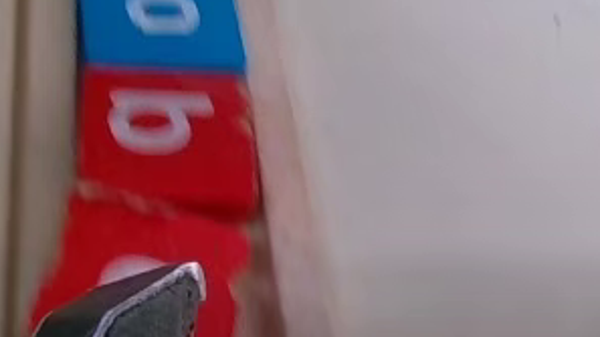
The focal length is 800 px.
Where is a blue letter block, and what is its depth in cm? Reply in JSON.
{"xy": [154, 11], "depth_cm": 16.3}
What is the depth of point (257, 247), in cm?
15.1
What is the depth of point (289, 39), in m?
0.19
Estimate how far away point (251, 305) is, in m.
0.14
